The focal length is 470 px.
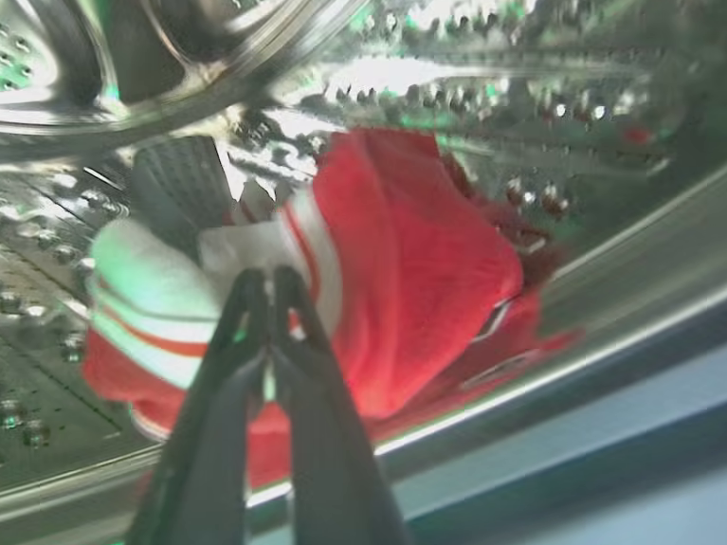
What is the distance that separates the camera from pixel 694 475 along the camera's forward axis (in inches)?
5.12

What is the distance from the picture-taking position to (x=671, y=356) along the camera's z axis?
14.1 centimetres

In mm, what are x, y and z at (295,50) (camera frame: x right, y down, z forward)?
(-53, -175, 357)

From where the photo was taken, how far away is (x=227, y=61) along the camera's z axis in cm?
34.9

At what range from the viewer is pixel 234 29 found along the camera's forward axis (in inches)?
13.25

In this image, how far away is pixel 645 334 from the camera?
0.15 meters

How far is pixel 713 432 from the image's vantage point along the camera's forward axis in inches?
5.14

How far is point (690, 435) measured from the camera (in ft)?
0.44

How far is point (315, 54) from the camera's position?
354 mm

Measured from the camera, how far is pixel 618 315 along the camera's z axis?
0.15 metres

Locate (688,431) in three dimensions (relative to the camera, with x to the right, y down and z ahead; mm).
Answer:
(82, 41, 134)
